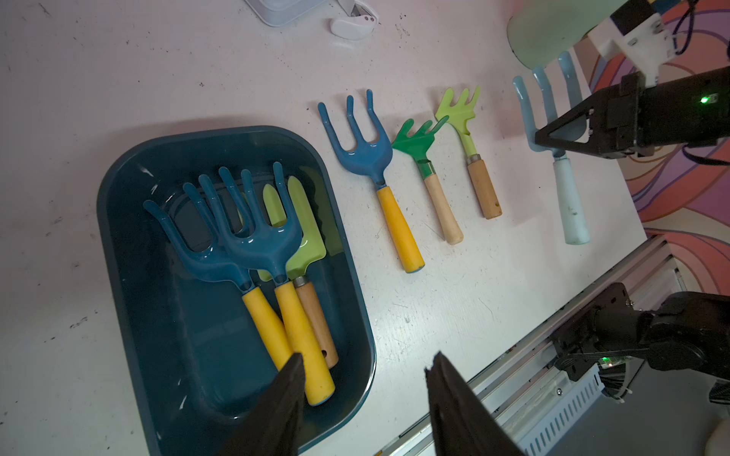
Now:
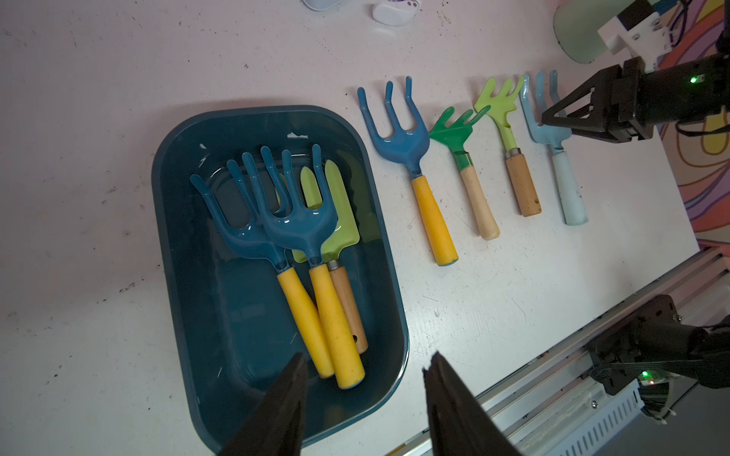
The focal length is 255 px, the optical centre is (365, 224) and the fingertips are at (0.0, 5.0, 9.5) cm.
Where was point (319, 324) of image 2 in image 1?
[287, 342]
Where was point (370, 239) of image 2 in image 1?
[336, 252]
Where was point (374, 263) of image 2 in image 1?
[341, 275]
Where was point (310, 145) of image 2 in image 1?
[271, 163]
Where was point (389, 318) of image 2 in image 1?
[357, 330]
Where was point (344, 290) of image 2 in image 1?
[311, 305]
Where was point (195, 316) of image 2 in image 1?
[152, 345]
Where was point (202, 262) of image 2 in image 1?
[161, 291]
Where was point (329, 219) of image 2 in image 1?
[294, 235]
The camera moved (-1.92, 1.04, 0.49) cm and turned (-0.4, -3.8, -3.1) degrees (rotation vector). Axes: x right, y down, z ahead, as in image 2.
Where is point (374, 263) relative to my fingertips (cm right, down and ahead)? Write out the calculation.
Match in image 1: (341, 275)
Lens distortion: small
With the camera's turn undone = (341, 275) rotated by (0.4, 3.8, 3.1) degrees = (355, 272)
Shift in x = 355 - 374 = -19 px
Pixels from centre = 355 - 365 = -10 px
Depth = (focal length * move right - pixels from centre * move ahead) / shift = (255 * (-1.92) - (-10) * 0.49) / (-19) = (-489.6 - (-4.9)) / (-19) = -484.7 / (-19) = 25.5 cm
Right of the camera ~ 1.0 cm
Down from the camera ~ 3.6 cm
Offset = (right, down, depth) - fingertips = (1.0, 3.6, 25.5) - (0.0, 5.0, 9.5) = (1.0, -1.4, 16.0) cm
Would closing now pinch that exact spot? no
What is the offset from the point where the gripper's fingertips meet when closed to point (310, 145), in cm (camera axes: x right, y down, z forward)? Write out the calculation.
Match in image 1: (271, 163)
Lens distortion: small
With the camera's turn undone = (271, 163) rotated by (0.4, 3.8, 3.1) degrees = (293, 158)
Shift in x = 293 - 310 = -17 px
Pixels from centre = 293 - 365 = -72 px
Depth = (focal length * move right - pixels from centre * move ahead) / shift = (255 * (-1.92) - (-72) * 0.49) / (-17) = (-489.6 - (-35.28)) / (-17) = -454.32 / (-17) = 26.7 cm
Right of the camera ~ -5.7 cm
Down from the camera ~ -7.8 cm
Offset = (right, down, depth) - fingertips = (-5.7, -7.8, 26.7) - (0.0, 5.0, 9.5) = (-5.7, -12.8, 17.2) cm
Would closing now pinch that exact spot? no
